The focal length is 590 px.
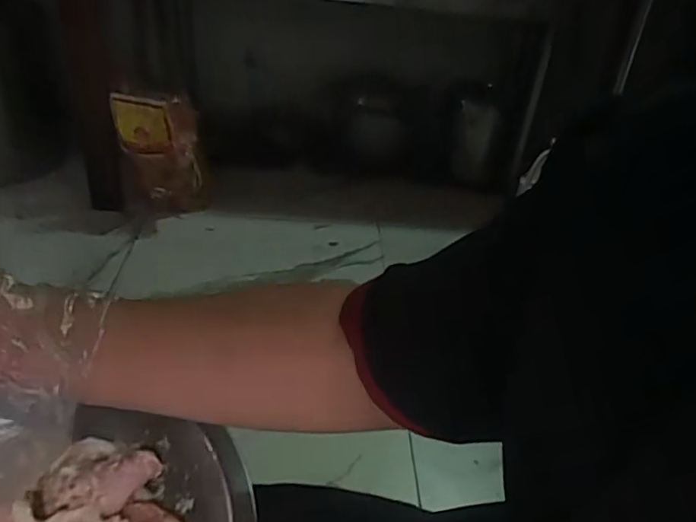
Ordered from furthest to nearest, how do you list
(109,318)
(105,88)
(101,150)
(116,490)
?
(101,150) > (105,88) > (116,490) > (109,318)

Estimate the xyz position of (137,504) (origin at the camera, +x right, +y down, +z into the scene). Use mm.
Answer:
(-179, 208, 514)

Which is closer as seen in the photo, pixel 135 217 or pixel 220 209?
pixel 135 217

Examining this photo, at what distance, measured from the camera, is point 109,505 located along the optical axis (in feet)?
1.63

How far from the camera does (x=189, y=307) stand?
39.0 centimetres

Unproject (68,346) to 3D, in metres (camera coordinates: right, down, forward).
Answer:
(-0.161, 0.049, 0.351)

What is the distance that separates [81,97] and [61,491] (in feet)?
3.28

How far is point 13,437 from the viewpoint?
34.1 centimetres

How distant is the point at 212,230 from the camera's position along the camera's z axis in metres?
1.47

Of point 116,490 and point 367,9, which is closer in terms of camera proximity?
point 116,490

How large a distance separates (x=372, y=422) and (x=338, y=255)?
3.469 ft

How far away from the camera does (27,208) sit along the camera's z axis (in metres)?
1.46

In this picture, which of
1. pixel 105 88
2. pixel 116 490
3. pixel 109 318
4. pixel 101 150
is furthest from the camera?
pixel 101 150

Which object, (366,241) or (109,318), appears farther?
(366,241)

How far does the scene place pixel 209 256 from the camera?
1380 millimetres

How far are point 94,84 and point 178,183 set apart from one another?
292mm

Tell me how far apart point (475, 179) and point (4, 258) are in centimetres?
119.2

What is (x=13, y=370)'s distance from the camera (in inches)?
12.72

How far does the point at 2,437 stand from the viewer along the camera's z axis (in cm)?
33.9

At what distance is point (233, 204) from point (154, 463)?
110.0cm

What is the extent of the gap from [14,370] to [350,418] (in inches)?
7.62

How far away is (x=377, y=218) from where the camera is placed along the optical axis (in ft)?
5.62

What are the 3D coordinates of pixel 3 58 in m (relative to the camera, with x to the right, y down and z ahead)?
(-0.760, -0.447, 1.350)
